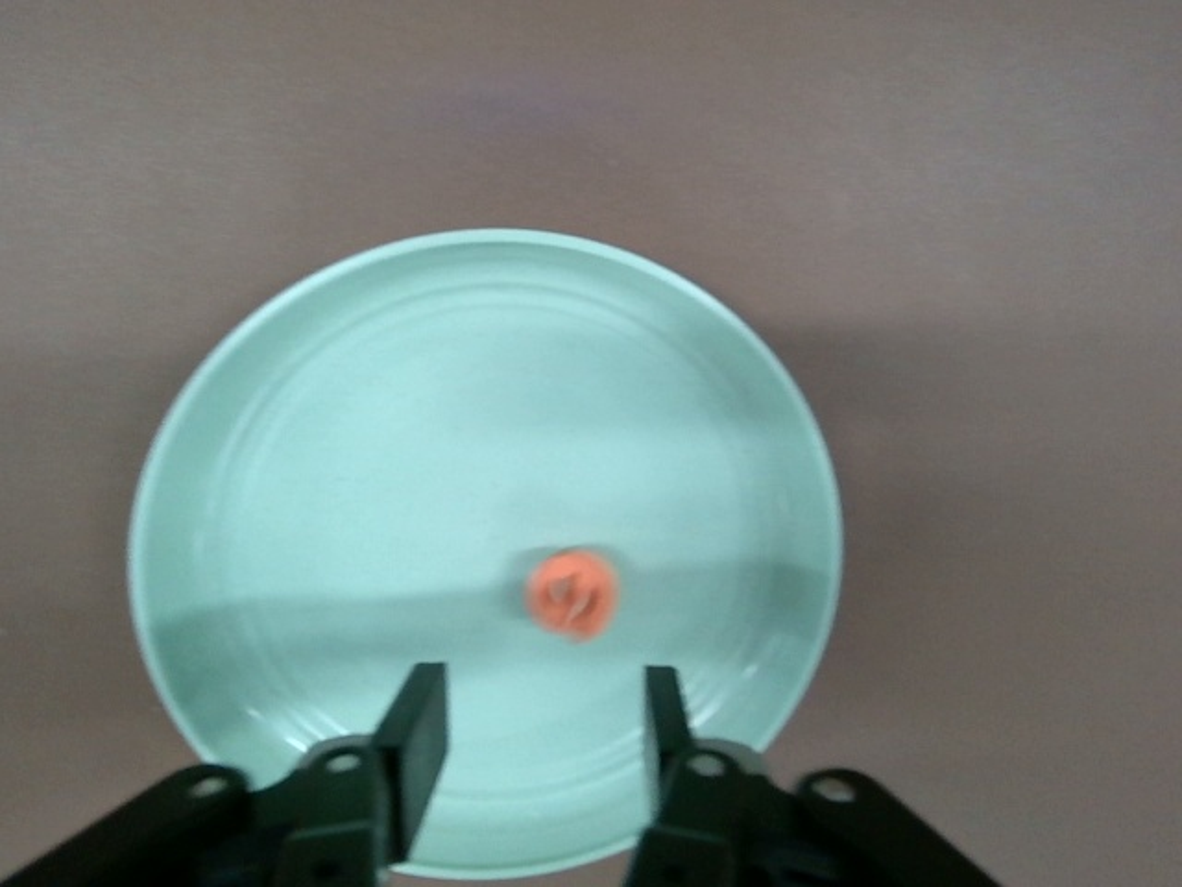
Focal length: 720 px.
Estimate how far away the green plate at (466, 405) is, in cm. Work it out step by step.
True size ≈ 19.7 cm
Edge pixels: (192, 378), (789, 710)
Size in the image = √((789 - 192)² + (710 - 378)²) = 683 px
Distance from the camera = focal length × true size / size in the image = 720 × 19.7 / 683 = 20.8 cm
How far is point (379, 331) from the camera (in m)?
0.196
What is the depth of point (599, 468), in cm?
21.9
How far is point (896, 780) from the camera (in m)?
0.269
